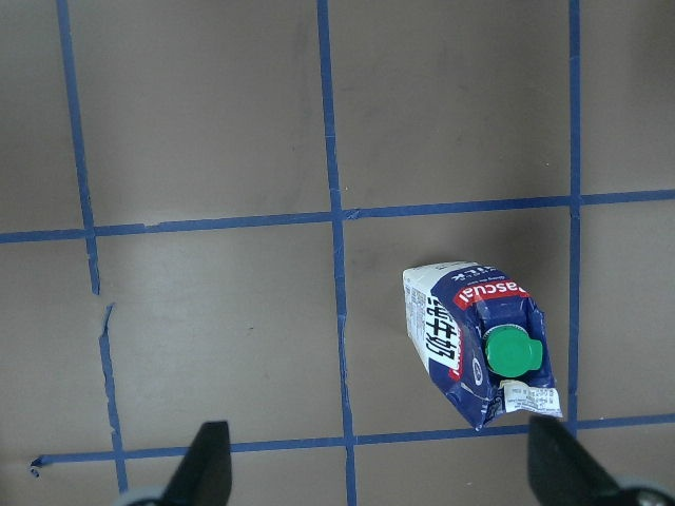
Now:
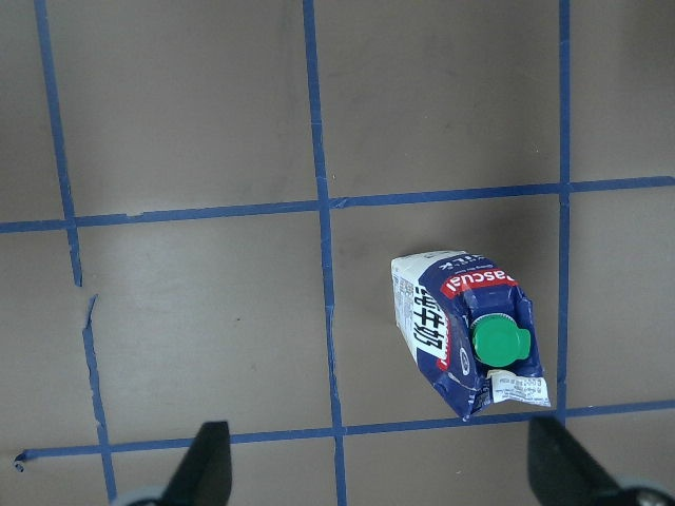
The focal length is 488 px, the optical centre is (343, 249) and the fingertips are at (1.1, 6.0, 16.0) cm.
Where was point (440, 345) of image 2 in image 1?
[452, 355]
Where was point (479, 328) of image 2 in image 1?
[491, 338]
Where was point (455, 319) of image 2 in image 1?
[467, 330]
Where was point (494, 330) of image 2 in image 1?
[506, 341]
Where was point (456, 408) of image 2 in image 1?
[468, 418]
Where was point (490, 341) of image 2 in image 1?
[502, 352]
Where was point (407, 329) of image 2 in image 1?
[419, 339]
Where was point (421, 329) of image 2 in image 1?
[433, 339]
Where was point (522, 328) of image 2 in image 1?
[534, 339]
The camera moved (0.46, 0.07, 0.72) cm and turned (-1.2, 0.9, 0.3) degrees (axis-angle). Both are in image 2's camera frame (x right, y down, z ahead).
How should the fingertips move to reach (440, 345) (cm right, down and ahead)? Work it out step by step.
Same point in image 1: (452, 355)
Lens distortion: small
Without the rotation = (452, 355) rotated by (1.2, -0.9, -0.3) degrees = (444, 343)
Shift in x = 444 − 440 = 4 px, too small to triangulate
Depth ≈ 35.9 cm
Right of the camera = (x − centre x) × depth ÷ focal length = (440 − 343) × 35.9 ÷ 488 = 7.1 cm
Down from the camera = (y − centre y) × depth ÷ focal length = (345 − 249) × 35.9 ÷ 488 = 7.1 cm
From the fingertips = (right, down, depth) − fingertips = (7.1, 7.1, 35.9) − (1.1, 6.0, 16.0) = (6.0, 1.1, 19.9) cm
Between the fingers? no
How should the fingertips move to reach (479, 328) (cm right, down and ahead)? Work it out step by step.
Same point in image 1: (491, 338)
Lens distortion: small
Without the rotation = (491, 338) rotated by (1.2, -0.9, -0.3) degrees = (483, 326)
Shift in x = 483 − 479 = 4 px, too small to triangulate
Depth ≈ 30.4 cm
Right of the camera = (x − centre x) × depth ÷ focal length = (479 − 343) × 30.4 ÷ 488 = 8.5 cm
Down from the camera = (y − centre y) × depth ÷ focal length = (328 − 249) × 30.4 ÷ 488 = 4.9 cm
From the fingertips = (right, down, depth) − fingertips = (8.5, 4.9, 30.4) − (1.1, 6.0, 16.0) = (7.4, -1.1, 14.4) cm
Between the fingers? no
